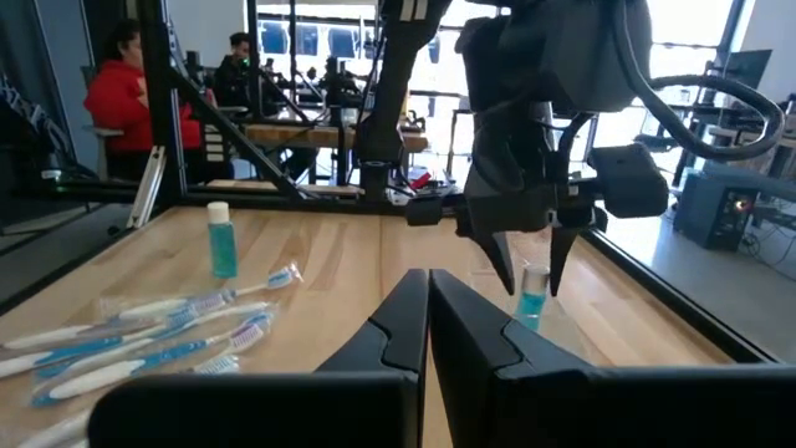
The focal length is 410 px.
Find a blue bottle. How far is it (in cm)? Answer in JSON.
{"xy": [222, 230], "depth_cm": 47.5}
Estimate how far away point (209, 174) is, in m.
1.825
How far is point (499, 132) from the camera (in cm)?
27.8
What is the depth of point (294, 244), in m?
0.595
